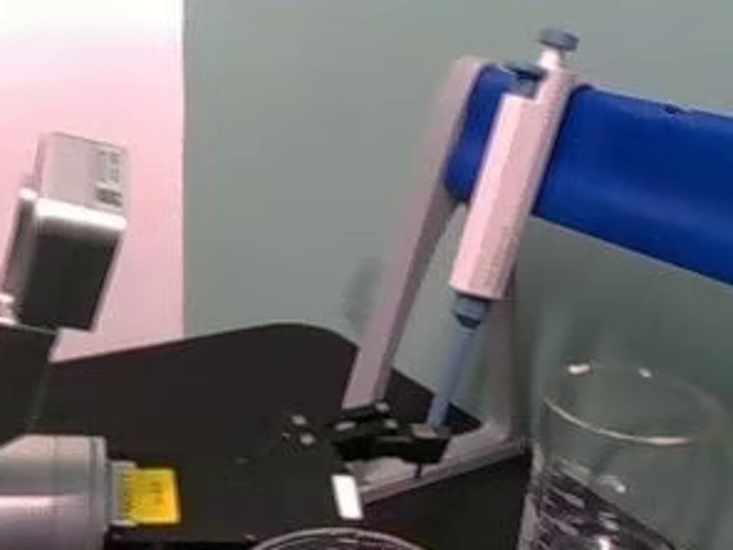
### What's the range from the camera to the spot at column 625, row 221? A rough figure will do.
472 mm

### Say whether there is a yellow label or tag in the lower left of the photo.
Yes, there is

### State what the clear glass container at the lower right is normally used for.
Holding liquids

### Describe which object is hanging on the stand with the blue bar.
A white and blue pipette is hanging on the stand with the blue bar.

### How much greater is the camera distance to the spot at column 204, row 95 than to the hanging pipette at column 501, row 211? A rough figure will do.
532 mm

